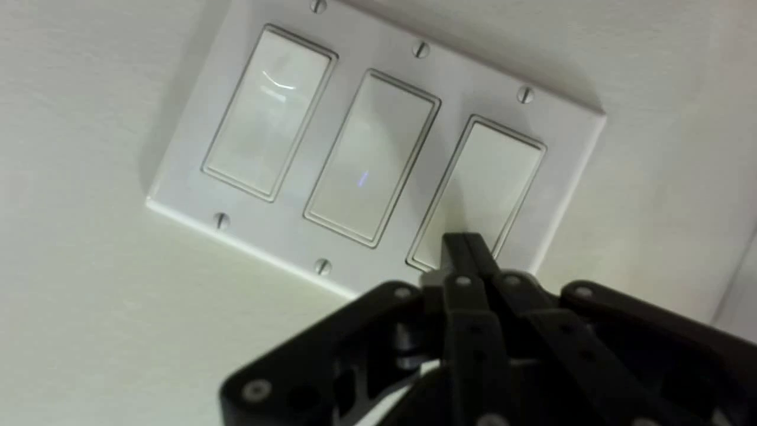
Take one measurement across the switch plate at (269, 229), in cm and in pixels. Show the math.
True span ~ 11.3 cm
Opposite edges: (321, 283), (428, 38)
Apparent span = sqrt((428 - 321)**2 + (283 - 38)**2) = 267 px
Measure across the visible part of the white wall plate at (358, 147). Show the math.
True span ~ 16.3 cm
Opposite edges: (196, 84), (551, 237)
Apparent span = sqrt((551 - 196)**2 + (237 - 84)**2) = 387 px
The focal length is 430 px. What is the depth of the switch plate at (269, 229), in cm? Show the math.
Depth = focal length * true span / apparent span = 430 * 11.3 / 267 = 18.2 cm
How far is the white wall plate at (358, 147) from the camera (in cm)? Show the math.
Depth = focal length * true span / apparent span = 430 * 16.3 / 387 = 18.1 cm
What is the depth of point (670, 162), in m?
0.185
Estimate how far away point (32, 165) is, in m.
0.189
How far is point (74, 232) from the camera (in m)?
0.189
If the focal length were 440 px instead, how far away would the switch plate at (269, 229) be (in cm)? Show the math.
Depth = focal length * true span / apparent span = 440 * 11.3 / 267 = 18.6 cm
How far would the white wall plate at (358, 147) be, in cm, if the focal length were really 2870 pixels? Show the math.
Depth = focal length * true span / apparent span = 2870 * 16.3 / 387 = 120.9 cm
